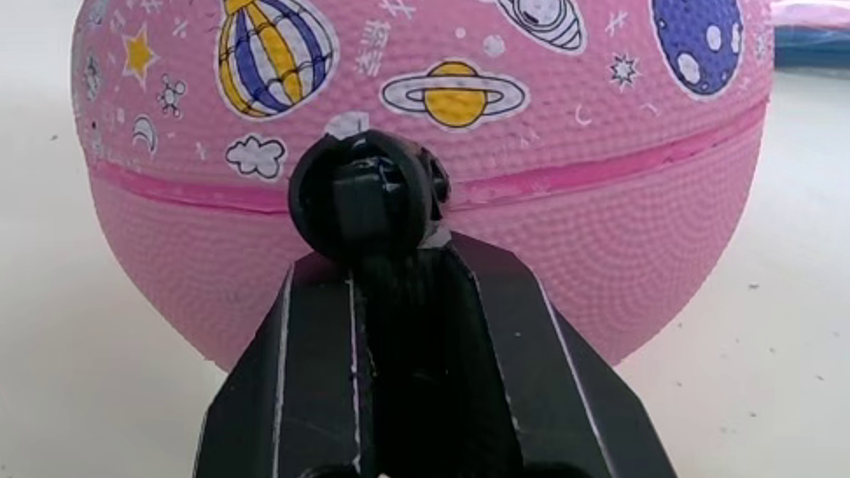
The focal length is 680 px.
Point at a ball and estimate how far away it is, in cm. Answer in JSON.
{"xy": [546, 11], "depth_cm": 10.2}
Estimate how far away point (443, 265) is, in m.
0.083
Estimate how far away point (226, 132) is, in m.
0.108
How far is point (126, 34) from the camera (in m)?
0.123
